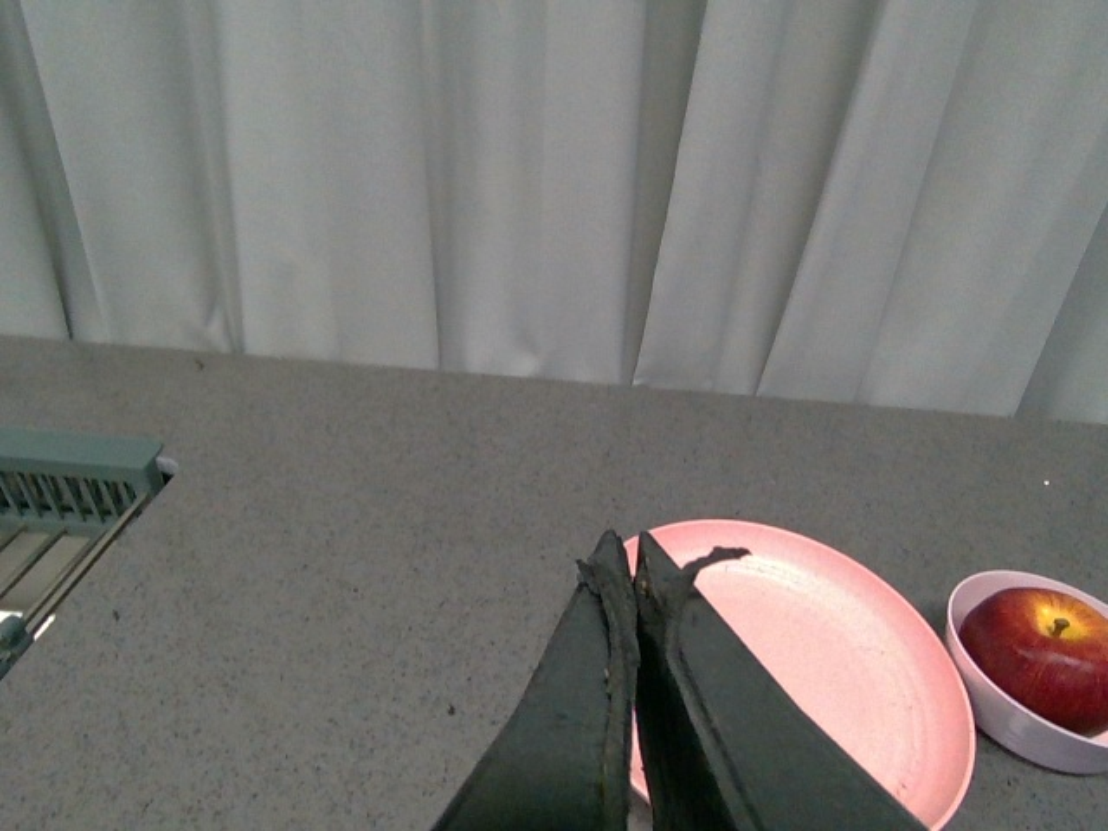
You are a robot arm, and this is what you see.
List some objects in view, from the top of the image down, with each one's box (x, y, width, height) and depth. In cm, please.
- white curtain: [0, 0, 1108, 422], 59.2 cm
- green dish rack: [0, 428, 166, 251], 60.1 cm
- pink plate: [651, 519, 324, 310], 42.9 cm
- white bowl: [945, 571, 163, 203], 37.8 cm
- red apple: [959, 587, 149, 149], 37.0 cm

